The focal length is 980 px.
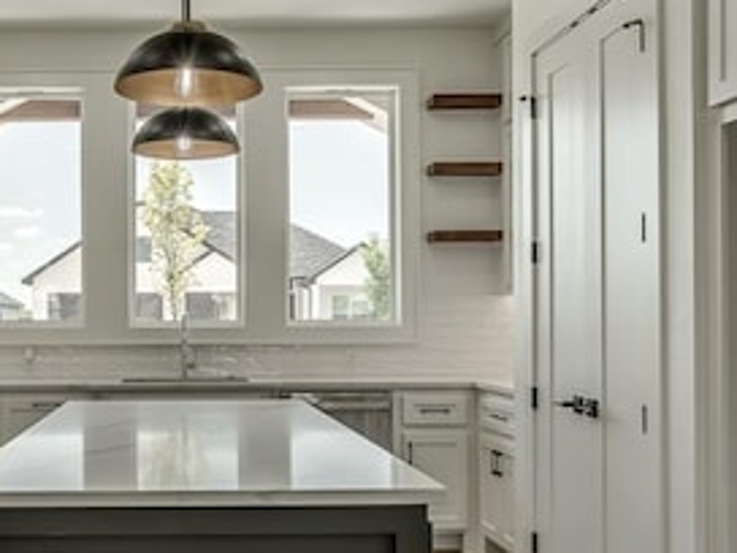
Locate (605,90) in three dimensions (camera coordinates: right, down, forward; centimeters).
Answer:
(80, -64, 364)

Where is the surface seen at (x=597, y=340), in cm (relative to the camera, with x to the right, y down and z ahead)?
(78, 23, 365)

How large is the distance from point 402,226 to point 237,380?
1.34 m

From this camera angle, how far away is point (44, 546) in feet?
5.82

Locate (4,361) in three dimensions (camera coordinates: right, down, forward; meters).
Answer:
(-2.10, 0.49, 5.41)

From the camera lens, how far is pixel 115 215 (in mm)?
5573

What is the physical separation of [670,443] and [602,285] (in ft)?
2.27

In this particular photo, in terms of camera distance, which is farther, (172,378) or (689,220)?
(172,378)

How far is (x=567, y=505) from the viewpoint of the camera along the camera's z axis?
3.89 m

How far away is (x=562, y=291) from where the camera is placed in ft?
13.0

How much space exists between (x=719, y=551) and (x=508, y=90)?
336 cm

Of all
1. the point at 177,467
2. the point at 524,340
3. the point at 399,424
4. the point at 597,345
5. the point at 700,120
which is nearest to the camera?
the point at 177,467

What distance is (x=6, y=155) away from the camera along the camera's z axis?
5.56 m

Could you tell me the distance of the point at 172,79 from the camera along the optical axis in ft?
9.39

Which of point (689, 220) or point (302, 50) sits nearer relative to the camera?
point (689, 220)

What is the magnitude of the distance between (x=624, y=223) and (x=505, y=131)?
249 centimetres

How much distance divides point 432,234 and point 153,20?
2002 mm

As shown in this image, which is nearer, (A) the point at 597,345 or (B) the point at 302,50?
(A) the point at 597,345

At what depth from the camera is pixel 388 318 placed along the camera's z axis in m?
5.87

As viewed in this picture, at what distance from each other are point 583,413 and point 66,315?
3.12m

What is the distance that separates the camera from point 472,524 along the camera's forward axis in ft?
17.6

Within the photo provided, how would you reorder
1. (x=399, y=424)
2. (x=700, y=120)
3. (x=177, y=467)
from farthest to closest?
1. (x=399, y=424)
2. (x=700, y=120)
3. (x=177, y=467)

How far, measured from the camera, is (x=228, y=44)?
8.94 ft
